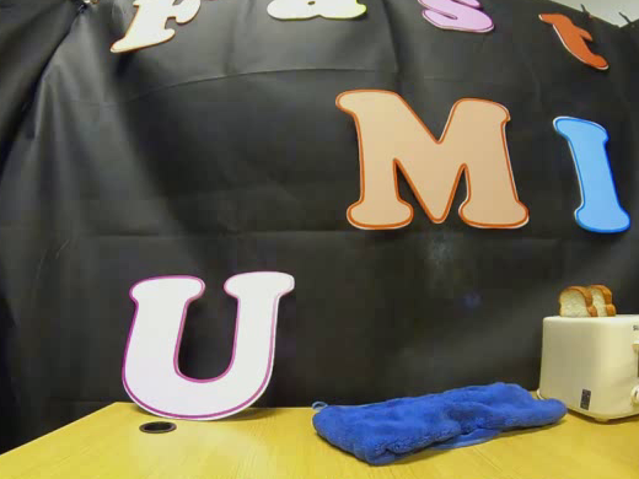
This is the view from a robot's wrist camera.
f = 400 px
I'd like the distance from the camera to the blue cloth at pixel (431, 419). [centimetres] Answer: Roughly 37.2 centimetres.
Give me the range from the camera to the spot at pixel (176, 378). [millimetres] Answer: 519 millimetres.
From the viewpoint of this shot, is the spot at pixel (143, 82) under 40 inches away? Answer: yes
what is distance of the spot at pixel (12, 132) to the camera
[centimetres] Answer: 54.7 centimetres, roughly.
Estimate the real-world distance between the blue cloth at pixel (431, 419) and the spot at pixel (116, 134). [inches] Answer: About 30.0 inches.
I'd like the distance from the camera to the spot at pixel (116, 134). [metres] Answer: Depth: 0.683 metres.
